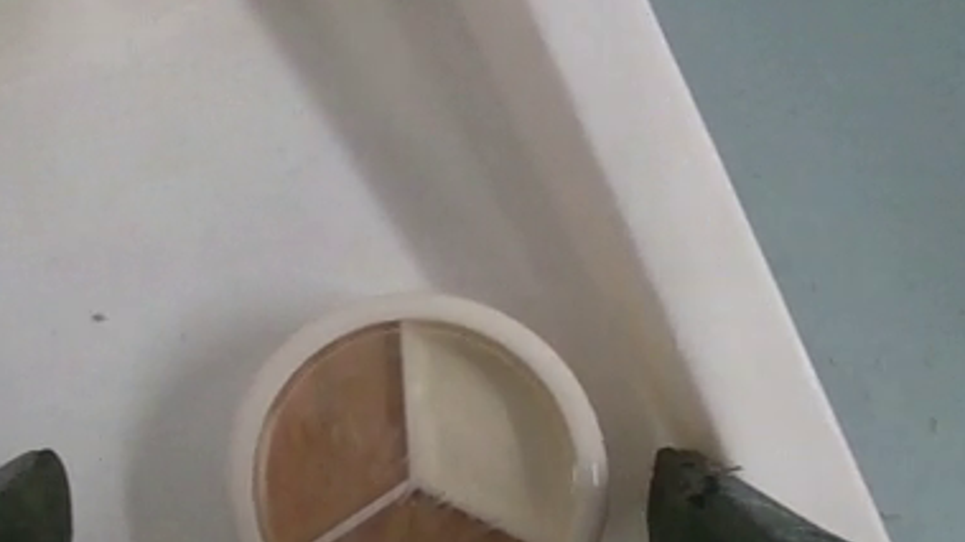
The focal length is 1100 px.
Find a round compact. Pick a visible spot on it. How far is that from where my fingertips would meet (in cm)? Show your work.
Where the fingertips would meet: pixel (358, 473), depth ≈ 14.9 cm
Round compact: pixel (421, 438), depth ≈ 14.0 cm
Ahead = object depth - fingertip depth = 14.0 - 14.9 = -0.9 cm
Right of the fingertips ≈ 0.8 cm
Down from the fingertips ≈ -0.5 cm
Total distance = √(ahead² + right² + down²) = √((-0.9)² + 0.8² + (-0.5)²) = 1.3 cm
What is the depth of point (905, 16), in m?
0.404
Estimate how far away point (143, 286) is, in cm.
16.0
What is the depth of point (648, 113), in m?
0.132
